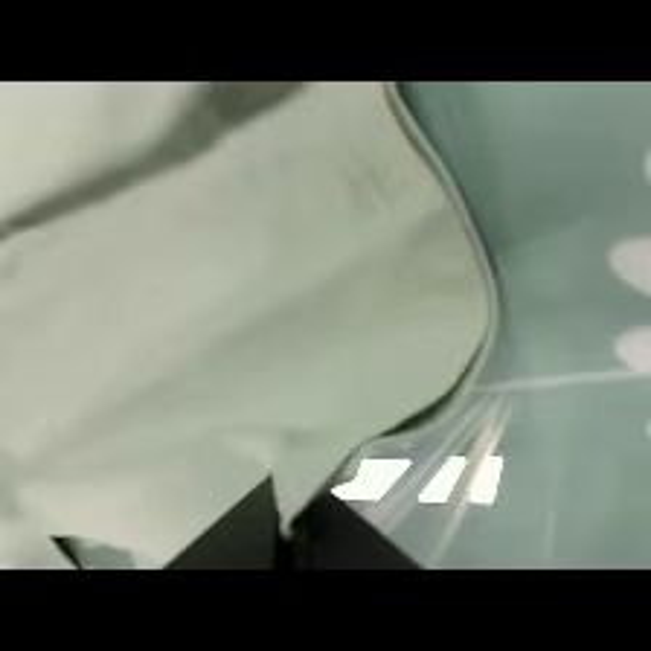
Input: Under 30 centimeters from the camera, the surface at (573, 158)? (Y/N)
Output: Y.
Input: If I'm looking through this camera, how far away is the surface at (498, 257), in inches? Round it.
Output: 7 inches.
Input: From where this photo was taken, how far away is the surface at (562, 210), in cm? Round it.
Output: 16 centimeters.
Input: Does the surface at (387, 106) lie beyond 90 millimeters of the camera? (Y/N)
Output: Y.
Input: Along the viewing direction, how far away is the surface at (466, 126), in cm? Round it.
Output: That's 17 centimeters.
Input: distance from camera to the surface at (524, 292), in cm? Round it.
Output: Around 18 centimeters.
